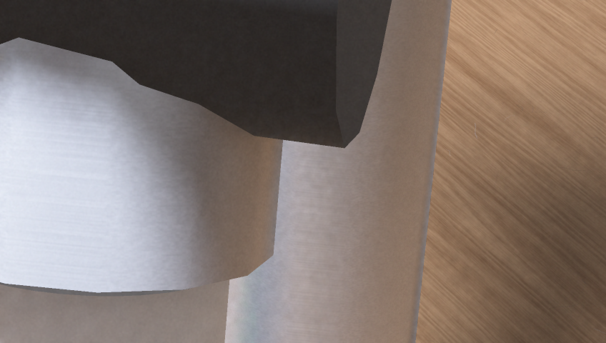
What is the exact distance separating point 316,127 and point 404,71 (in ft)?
1.019

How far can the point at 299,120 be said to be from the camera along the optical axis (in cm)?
35.1

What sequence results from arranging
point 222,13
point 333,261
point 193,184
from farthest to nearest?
point 333,261 > point 193,184 > point 222,13

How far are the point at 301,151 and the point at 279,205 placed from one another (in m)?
0.022

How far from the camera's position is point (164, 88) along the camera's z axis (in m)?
0.347

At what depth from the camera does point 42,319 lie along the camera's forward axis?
1.189 feet

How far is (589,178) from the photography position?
1.174 m

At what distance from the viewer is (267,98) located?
0.344 m

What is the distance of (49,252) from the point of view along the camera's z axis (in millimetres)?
352

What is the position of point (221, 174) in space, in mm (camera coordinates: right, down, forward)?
(-14, 1, 360)

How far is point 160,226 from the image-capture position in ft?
1.164

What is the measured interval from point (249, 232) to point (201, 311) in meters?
0.018

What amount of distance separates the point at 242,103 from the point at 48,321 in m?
0.052

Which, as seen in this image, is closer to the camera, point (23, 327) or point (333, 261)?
point (23, 327)

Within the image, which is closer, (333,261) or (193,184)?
(193,184)

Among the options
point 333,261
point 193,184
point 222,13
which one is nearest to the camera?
point 222,13

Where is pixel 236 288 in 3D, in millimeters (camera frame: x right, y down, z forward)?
(-22, 39, 704)

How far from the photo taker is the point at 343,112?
0.353 metres

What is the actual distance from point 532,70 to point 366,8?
0.906 metres

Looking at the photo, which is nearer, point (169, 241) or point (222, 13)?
point (222, 13)

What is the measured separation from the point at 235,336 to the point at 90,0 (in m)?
0.385

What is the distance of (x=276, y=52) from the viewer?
1.101 ft

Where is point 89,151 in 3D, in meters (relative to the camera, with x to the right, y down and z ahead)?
(-0.035, -0.003, 0.348)
